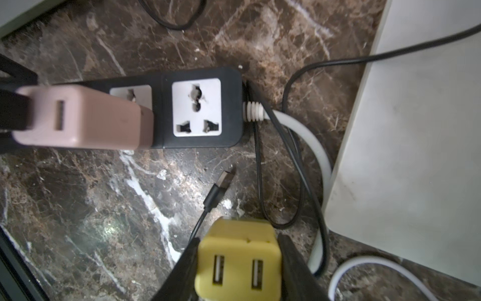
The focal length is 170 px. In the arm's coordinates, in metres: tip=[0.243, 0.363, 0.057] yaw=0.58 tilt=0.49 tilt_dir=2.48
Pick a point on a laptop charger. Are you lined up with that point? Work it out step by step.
Laptop charger: pixel (238, 260)
Going straight down, the gripper lands at: (240, 246)
Gap right in the image ≈ 0.002 m
Gap up in the image ≈ 0.003 m
Image right, in the arm's axes = (cos(yaw), sin(yaw)) = (cos(0.58), sin(0.58)) = (0.836, 0.548)
Image up, in the arm's axes = (-sin(yaw), cos(yaw)) = (-0.548, 0.836)
Move = gap right × image right + gap up × image up = 0.002 × (0.836, 0.548) + 0.003 × (-0.548, 0.836) = (0.000, 0.004) m
Goal = tip + move = (0.243, 0.363) + (0.000, 0.004) = (0.243, 0.367) m
Distance to move = √(0.000² + 0.004²) = 0.004 m
Lined up (within 0.02 m)? 0.004 < 0.02, so yes
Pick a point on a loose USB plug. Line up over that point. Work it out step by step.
Loose USB plug: pixel (225, 179)
Going straight down, the gripper lands at: (240, 246)
Gap right in the image ≈ -0.018 m
Gap up in the image ≈ 0.030 m
Image right, in the arm's axes = (cos(yaw), sin(yaw)) = (cos(0.58), sin(0.58)) = (0.836, 0.548)
Image up, in the arm's axes = (-sin(yaw), cos(yaw)) = (-0.548, 0.836)
Move = gap right × image right + gap up × image up = -0.018 × (0.836, 0.548) + 0.030 × (-0.548, 0.836) = (-0.031, 0.015) m
Goal = tip + move = (0.243, 0.363) + (-0.031, 0.015) = (0.212, 0.378) m
Distance to move = √((-0.031)² + 0.015²) = 0.034 m
Lined up to begin with (within 0.02 m)? 0.034 ≥ 0.02, so no
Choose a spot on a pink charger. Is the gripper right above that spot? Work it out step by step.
Pink charger: pixel (86, 117)
Going straight down, the gripper lands at: (240, 246)
Gap right in the image ≈ -0.062 m
Gap up in the image ≈ 0.064 m
Image right, in the arm's axes = (cos(yaw), sin(yaw)) = (cos(0.58), sin(0.58)) = (0.836, 0.548)
Image up, in the arm's axes = (-sin(yaw), cos(yaw)) = (-0.548, 0.836)
Move = gap right × image right + gap up × image up = -0.062 × (0.836, 0.548) + 0.064 × (-0.548, 0.836) = (-0.087, 0.020) m
Goal = tip + move = (0.243, 0.363) + (-0.087, 0.020) = (0.156, 0.383) m
Distance to move = √((-0.087)² + 0.020²) = 0.089 m
Lined up (within 0.02 m)? 0.089 ≥ 0.02, so no
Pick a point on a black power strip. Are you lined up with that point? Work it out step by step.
Black power strip: pixel (233, 78)
Going straight down, the gripper lands at: (240, 246)
Gap right in the image ≈ -0.006 m
Gap up in the image ≈ 0.093 m
Image right, in the arm's axes = (cos(yaw), sin(yaw)) = (cos(0.58), sin(0.58)) = (0.836, 0.548)
Image up, in the arm's axes = (-sin(yaw), cos(yaw)) = (-0.548, 0.836)
Move = gap right × image right + gap up × image up = -0.006 × (0.836, 0.548) + 0.093 × (-0.548, 0.836) = (-0.056, 0.074) m
Goal = tip + move = (0.243, 0.363) + (-0.056, 0.074) = (0.187, 0.437) m
Distance to move = √((-0.056)² + 0.074²) = 0.093 m
Lined up (within 0.02 m)? 0.093 ≥ 0.02, so no
